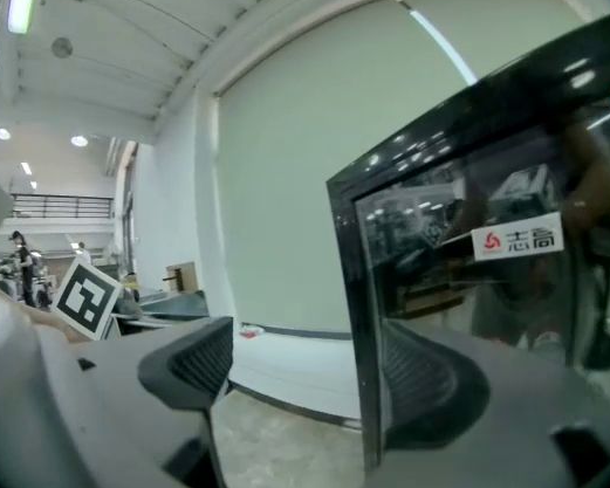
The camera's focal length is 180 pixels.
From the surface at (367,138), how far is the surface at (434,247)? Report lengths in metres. 0.840 metres.
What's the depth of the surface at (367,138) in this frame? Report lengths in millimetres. 758 millimetres.
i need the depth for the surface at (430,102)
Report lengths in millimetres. 582 millimetres.
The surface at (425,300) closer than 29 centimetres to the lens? Yes.
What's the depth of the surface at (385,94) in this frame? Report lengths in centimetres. 67.3 centimetres.
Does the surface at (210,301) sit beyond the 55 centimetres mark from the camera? Yes.
